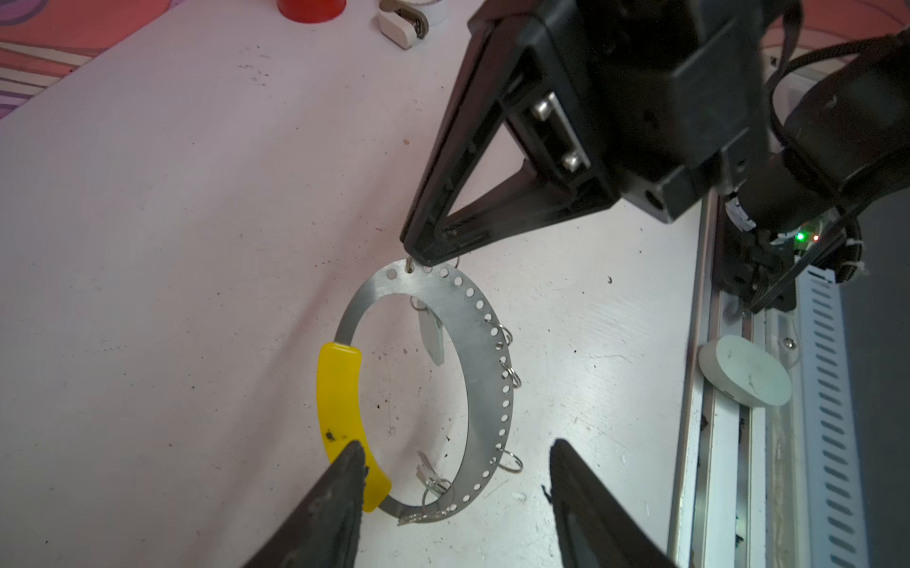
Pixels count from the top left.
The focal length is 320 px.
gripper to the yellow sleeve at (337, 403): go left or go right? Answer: left
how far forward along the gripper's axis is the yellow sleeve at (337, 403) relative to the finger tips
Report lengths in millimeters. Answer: approximately 40 millimeters
